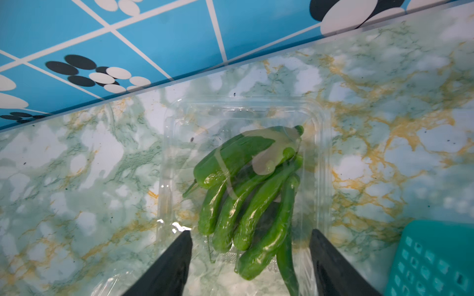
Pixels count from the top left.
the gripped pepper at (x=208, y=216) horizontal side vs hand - Left
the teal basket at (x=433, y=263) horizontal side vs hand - Right
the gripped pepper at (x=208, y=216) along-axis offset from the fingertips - 4 cm
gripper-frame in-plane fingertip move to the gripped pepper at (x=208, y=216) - Left: 3 cm and down: 3 cm
